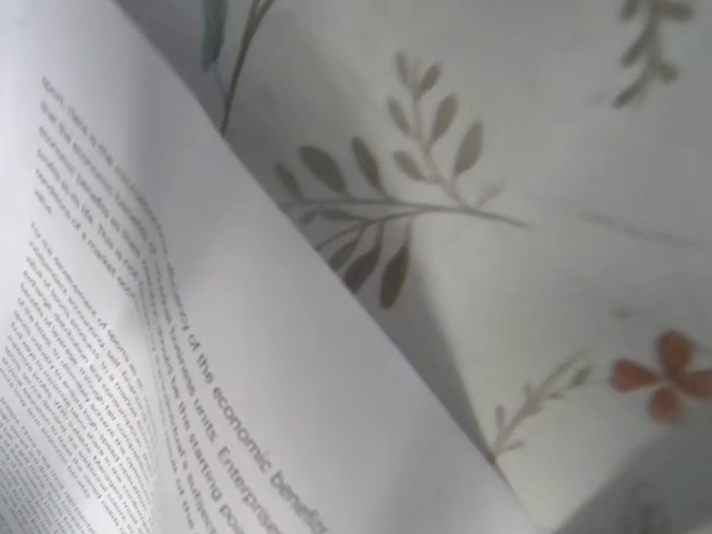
Question: What is the distance between the camera and the surface at (311,138)?
Answer: Approx. 9.6cm.

Question: How far is the surface at (280,30) located from the surface at (101,218)?
Answer: Approx. 6.5cm.

Question: Compute the depth of the surface at (280,30) in camera coordinates.
Answer: Approx. 9.4cm.

Question: Quick one: the surface at (204,27) nearer the lens than the surface at (101,218)?
Answer: Yes.

Question: Is the distance from the camera to the surface at (330,422) smaller than the distance from the camera to the surface at (542,83)?
Answer: No.

Question: camera to the surface at (456,339) distance pls
Answer: Approx. 9.1cm.

Question: If I drew a straight line from the surface at (204,27) to the surface at (330,422), how long would it be?
Answer: Approx. 7.9cm.

